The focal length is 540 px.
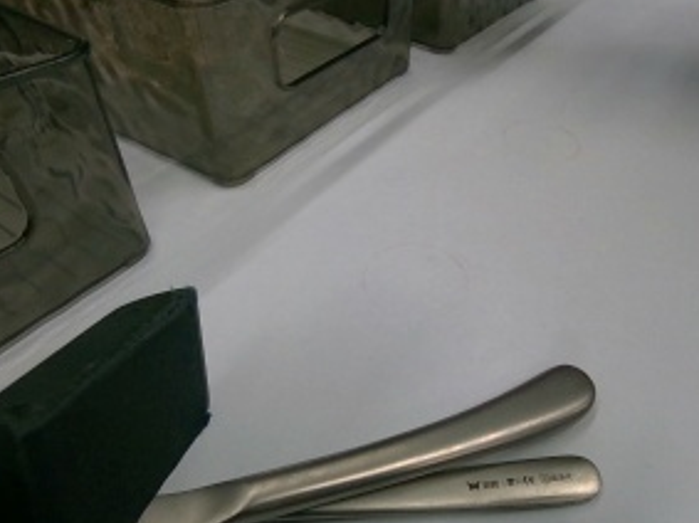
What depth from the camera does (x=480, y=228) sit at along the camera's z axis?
22.2 cm

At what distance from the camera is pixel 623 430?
155 mm

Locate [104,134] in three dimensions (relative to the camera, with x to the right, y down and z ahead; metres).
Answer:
(-0.075, -0.039, 0.177)

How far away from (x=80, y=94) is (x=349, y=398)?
11.9 cm

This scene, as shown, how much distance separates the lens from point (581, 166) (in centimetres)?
25.3

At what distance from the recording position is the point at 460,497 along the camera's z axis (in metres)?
0.140

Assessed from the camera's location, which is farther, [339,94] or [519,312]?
[339,94]

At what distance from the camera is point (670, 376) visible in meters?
0.168

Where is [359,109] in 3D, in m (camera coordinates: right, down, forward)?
(0.006, -0.080, 0.287)

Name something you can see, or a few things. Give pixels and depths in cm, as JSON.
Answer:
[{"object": "metal knife", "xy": [389, 450], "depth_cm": 14.7}, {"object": "metal fork", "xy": [487, 484], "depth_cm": 14.2}]

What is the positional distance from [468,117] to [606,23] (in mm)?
184

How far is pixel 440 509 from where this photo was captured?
139 millimetres

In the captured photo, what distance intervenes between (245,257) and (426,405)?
91 millimetres

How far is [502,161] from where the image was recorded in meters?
0.255

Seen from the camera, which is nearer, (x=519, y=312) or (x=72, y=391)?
(x=72, y=391)

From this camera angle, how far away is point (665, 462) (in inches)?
5.80

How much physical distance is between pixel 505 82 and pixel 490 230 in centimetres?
13.4

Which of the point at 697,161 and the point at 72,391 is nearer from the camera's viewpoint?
the point at 72,391
